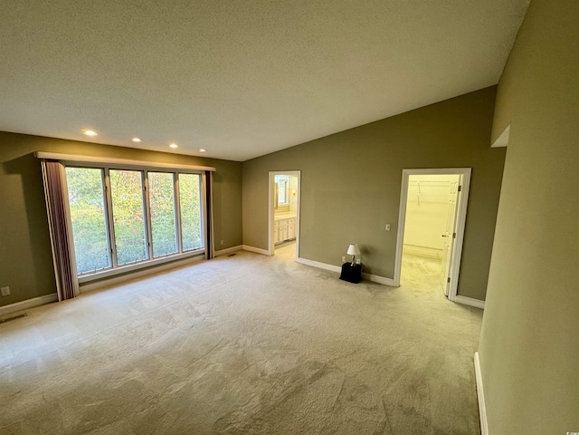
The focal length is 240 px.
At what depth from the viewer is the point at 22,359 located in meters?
2.37

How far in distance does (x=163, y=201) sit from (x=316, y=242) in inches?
130

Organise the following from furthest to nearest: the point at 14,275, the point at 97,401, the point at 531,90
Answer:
the point at 14,275
the point at 97,401
the point at 531,90

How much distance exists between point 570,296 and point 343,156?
4.04 metres

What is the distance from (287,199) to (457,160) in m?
5.33

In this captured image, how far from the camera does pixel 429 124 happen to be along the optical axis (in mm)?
3689

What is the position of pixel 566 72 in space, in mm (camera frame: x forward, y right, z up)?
(987, 1148, 598)

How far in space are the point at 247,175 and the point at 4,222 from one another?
4.23 metres

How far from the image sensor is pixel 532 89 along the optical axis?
1487 millimetres

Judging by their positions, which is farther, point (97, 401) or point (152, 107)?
point (152, 107)

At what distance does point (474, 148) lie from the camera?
339 centimetres

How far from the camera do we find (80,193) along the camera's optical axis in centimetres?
377

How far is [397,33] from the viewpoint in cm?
190

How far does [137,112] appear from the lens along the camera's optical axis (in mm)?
2830

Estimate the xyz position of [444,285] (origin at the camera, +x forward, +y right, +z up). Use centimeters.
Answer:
(403, 262, -114)

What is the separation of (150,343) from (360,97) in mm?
3841

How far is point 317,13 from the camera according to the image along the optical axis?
5.38ft

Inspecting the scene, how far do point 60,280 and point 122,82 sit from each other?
3.16 m

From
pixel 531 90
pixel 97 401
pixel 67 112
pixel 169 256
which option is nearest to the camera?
pixel 531 90

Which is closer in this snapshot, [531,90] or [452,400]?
[531,90]

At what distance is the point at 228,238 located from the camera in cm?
626

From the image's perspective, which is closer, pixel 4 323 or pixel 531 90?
pixel 531 90

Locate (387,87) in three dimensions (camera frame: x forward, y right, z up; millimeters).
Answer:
(2857, 1176, 1556)
